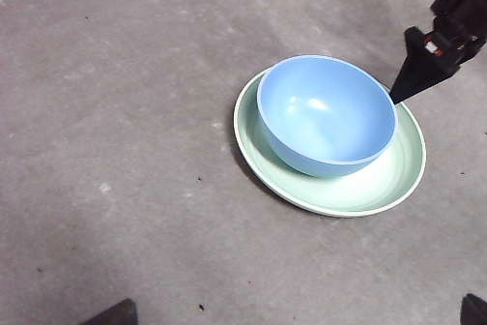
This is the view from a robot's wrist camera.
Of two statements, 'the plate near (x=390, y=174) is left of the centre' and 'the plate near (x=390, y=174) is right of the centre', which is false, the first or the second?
the first
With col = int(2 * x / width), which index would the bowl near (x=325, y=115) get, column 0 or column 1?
column 1
